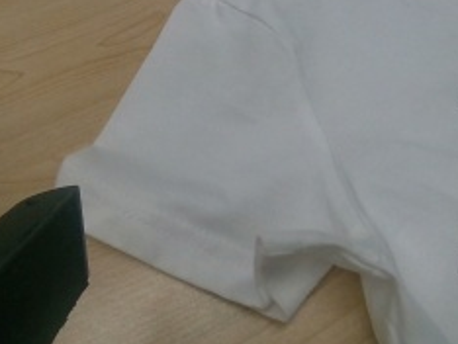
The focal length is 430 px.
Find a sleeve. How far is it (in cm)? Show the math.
Position in the image: (202, 174)
Endpoints: (128, 93), (326, 237)
Span in the image = sqrt((326 - 128)**2 + (237 - 93)**2) = 245 px
True span ~ 10.7 cm
Distance = focal length * true span / span in the image = 430 * 10.7 / 245 = 18.8 cm
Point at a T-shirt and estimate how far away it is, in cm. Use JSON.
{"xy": [372, 75], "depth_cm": 19.9}
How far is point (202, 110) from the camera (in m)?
0.189
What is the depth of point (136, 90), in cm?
19.3
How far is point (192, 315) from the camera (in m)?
0.152
